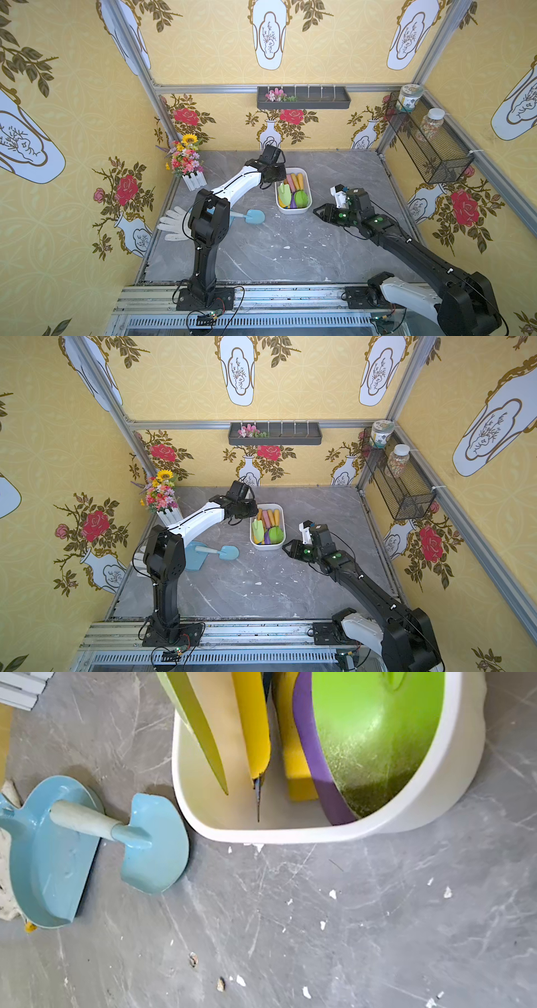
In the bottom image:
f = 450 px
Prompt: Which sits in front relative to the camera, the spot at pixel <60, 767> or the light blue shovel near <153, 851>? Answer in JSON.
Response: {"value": "light blue shovel near <153, 851>"}

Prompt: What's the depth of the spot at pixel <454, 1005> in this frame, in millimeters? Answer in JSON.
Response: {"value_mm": 211}

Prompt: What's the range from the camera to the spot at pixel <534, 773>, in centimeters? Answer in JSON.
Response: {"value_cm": 19.8}

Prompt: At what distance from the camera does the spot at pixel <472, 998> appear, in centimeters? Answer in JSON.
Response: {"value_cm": 20.7}

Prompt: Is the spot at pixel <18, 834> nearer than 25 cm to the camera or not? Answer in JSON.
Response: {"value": false}

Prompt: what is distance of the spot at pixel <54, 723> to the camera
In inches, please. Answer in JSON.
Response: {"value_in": 21.4}

